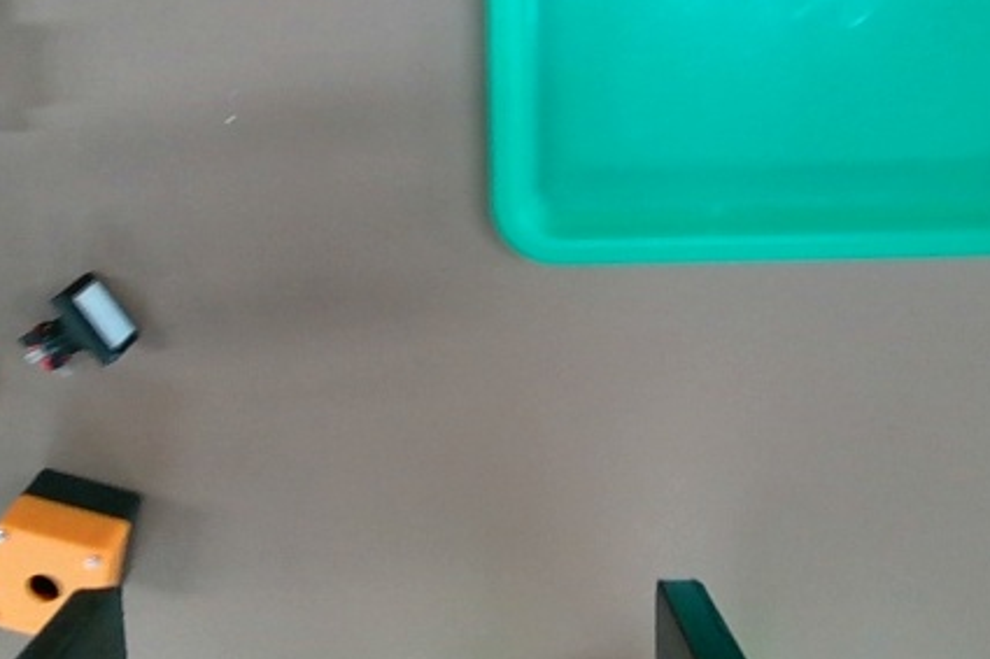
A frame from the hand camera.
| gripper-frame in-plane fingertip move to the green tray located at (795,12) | right by 0.197 meters, up by 0.160 meters |
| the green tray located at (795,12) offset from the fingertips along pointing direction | 0.331 meters |
